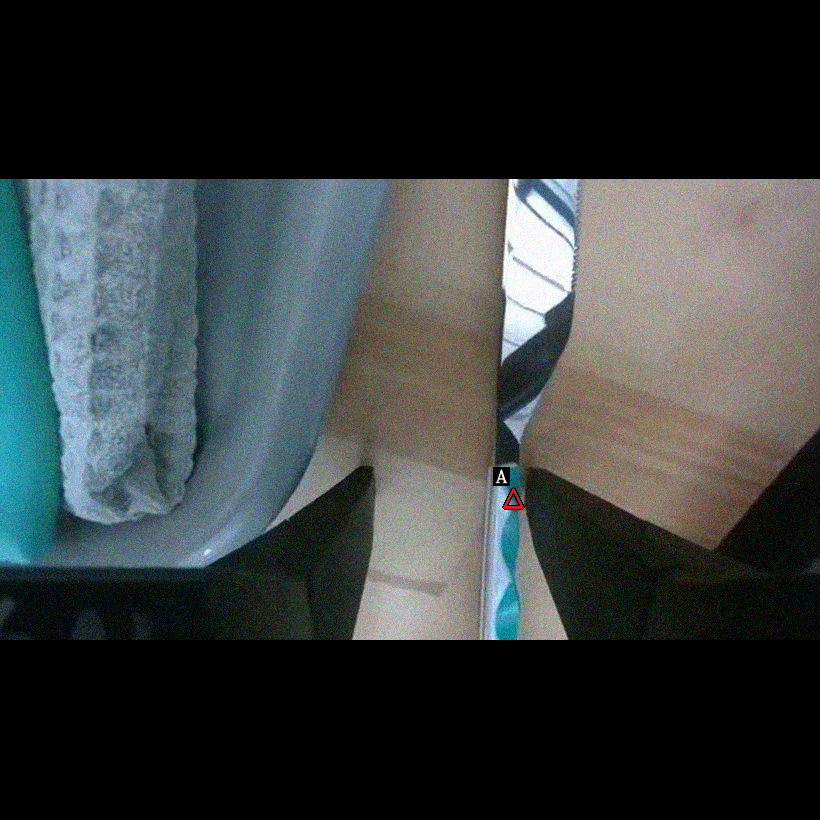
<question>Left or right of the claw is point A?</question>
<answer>right</answer>
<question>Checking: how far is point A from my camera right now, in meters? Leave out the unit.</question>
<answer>0.099</answer>
